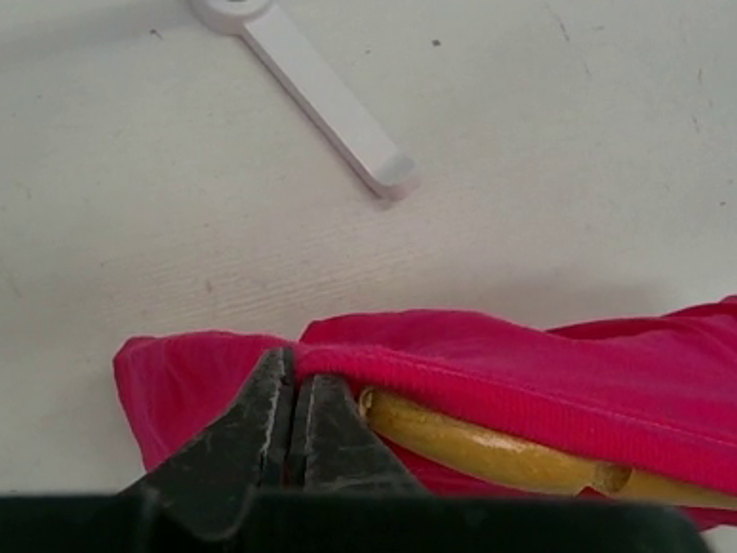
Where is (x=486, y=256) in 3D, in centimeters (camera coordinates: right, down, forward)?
(8.5, -1.4, 55.0)

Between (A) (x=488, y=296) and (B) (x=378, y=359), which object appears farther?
(A) (x=488, y=296)

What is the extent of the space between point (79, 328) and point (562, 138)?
1.250 feet

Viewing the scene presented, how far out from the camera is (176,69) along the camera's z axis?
50.7 cm

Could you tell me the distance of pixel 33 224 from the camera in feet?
1.521

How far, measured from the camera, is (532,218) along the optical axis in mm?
566

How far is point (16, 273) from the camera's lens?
45.6cm

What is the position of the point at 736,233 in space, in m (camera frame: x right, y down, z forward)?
(0.297, -0.035, 0.617)

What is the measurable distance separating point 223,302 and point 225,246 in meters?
0.037

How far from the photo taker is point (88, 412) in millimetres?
454

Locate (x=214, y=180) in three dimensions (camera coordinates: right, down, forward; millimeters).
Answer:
(-104, -65, 502)

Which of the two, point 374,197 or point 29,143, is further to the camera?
point 374,197

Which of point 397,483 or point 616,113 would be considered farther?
point 616,113

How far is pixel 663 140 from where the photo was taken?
0.612m

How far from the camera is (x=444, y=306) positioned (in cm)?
53.4

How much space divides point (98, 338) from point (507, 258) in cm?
29.2

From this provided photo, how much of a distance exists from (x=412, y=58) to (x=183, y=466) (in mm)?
510

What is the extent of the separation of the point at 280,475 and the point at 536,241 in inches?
19.52

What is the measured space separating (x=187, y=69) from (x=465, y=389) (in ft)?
1.426

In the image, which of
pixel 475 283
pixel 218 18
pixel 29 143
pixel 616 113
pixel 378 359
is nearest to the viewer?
pixel 378 359

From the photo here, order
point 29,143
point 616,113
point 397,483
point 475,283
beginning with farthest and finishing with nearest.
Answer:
1. point 616,113
2. point 475,283
3. point 29,143
4. point 397,483

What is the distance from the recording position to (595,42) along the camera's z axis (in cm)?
61.0

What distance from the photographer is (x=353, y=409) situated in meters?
0.112
